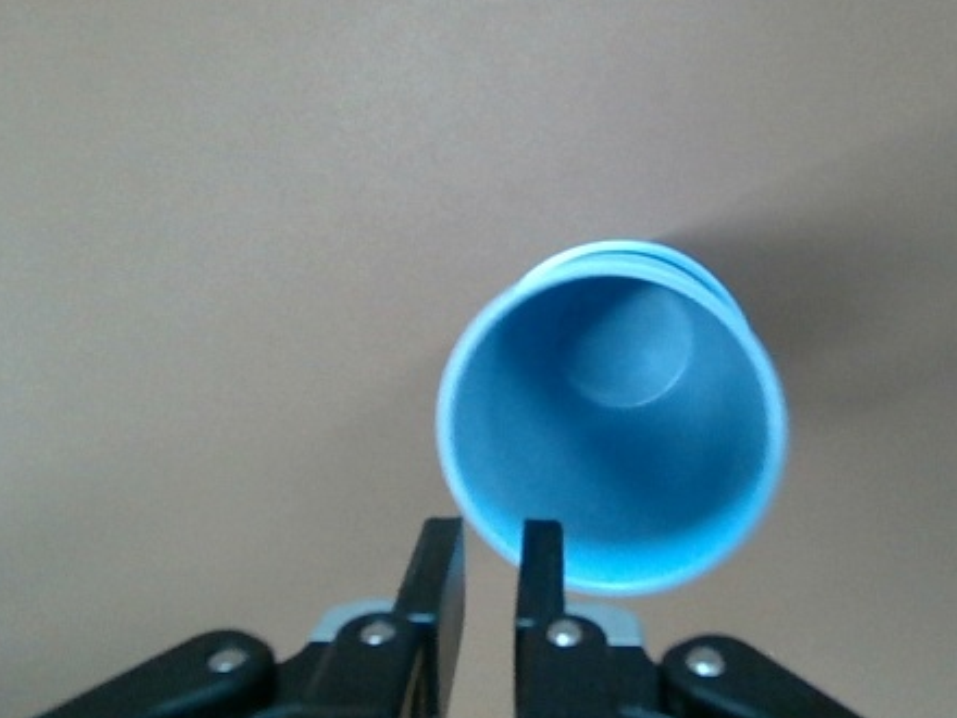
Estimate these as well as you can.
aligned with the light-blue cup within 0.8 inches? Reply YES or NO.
NO
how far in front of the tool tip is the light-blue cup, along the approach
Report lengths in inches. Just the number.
6.7
